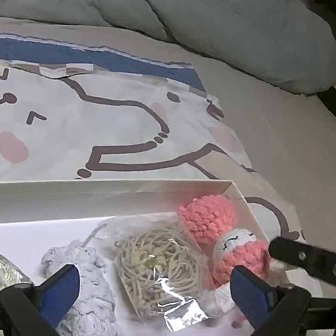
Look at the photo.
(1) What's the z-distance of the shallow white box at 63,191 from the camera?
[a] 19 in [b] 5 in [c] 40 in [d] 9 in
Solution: [d]
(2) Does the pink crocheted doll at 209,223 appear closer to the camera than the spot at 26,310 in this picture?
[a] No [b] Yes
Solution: [a]
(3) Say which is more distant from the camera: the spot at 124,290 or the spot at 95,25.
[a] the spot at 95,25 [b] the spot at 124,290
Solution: [a]
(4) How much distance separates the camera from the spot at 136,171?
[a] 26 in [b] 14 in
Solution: [b]
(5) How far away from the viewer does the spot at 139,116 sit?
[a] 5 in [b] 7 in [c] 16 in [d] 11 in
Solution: [c]
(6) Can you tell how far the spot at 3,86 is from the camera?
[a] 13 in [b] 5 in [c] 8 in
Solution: [a]
